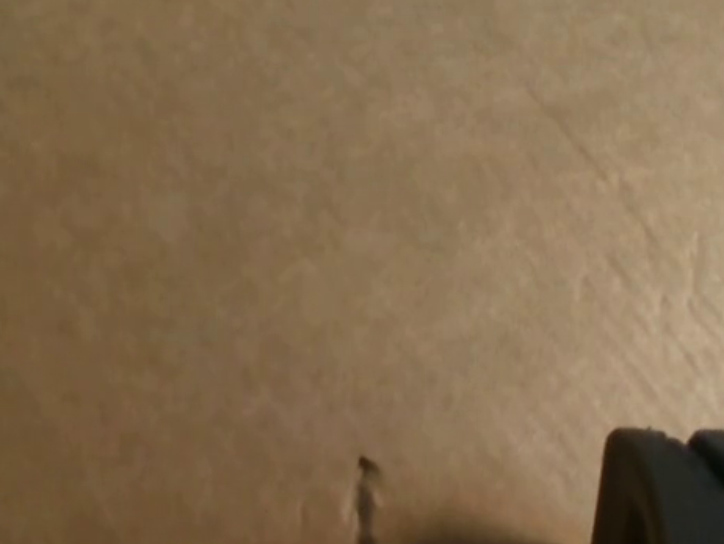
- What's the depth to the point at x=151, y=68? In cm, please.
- About 13.1 centimetres
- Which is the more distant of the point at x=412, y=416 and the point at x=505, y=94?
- The point at x=505, y=94
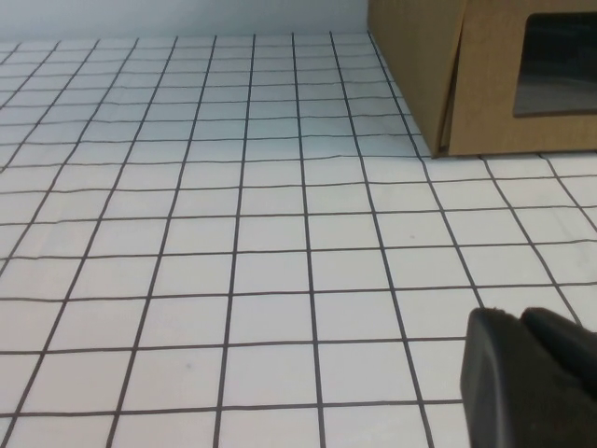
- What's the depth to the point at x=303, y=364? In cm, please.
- About 28.8 centimetres
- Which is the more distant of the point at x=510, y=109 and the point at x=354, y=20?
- The point at x=354, y=20
